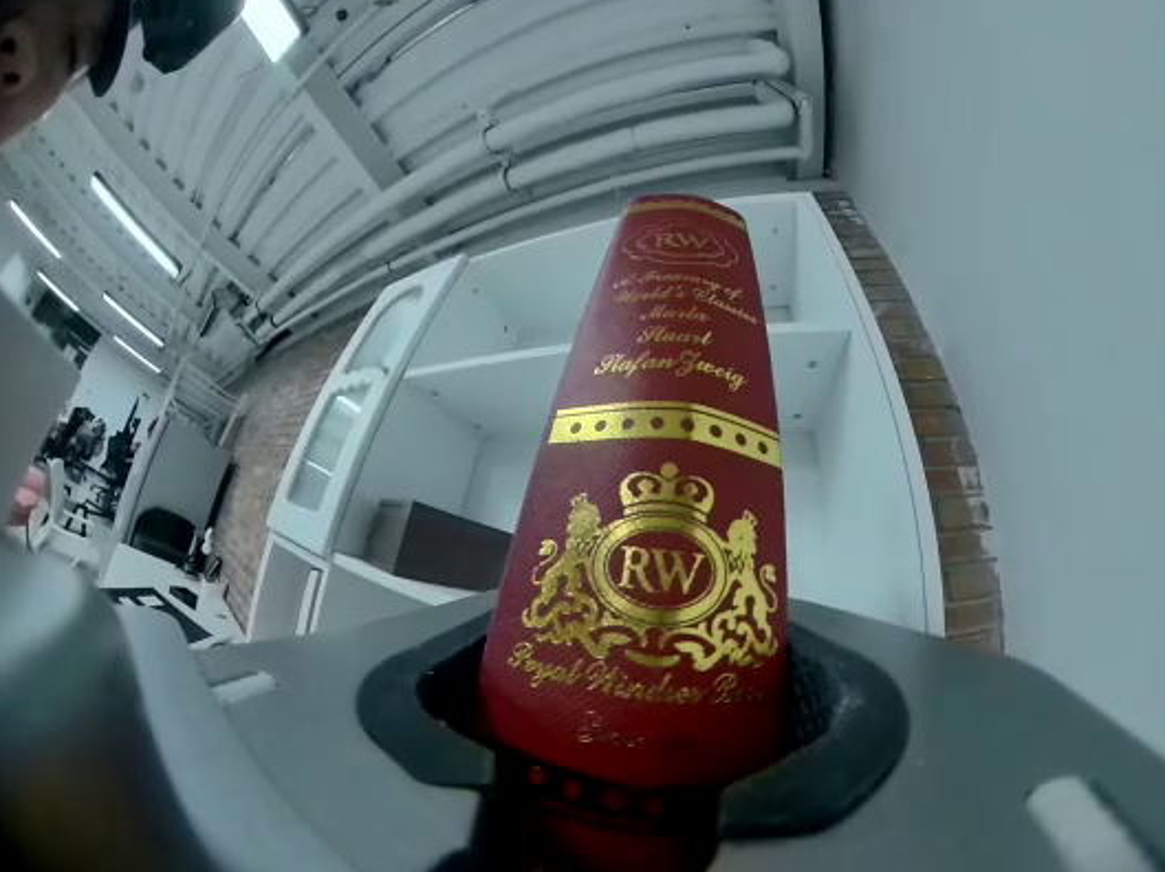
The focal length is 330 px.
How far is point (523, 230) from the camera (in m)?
1.312
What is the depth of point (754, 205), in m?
0.500
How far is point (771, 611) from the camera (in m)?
0.070
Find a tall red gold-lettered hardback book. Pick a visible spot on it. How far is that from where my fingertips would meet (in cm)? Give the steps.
Where the fingertips would meet: at (609, 576), depth: about 10.7 cm
Tall red gold-lettered hardback book: at (635, 646), depth: about 6.1 cm
Forward = object depth - fingertip depth = 6.1 - 10.7 = -4.6 cm
Right of the fingertips: about 0.8 cm
Down from the fingertips: about -0.6 cm
Total distance = sqrt(forward^2 + right^2 + down^2) = sqrt((-4.6)^2 + 0.8^2 + (-0.6)^2) = 4.7 cm
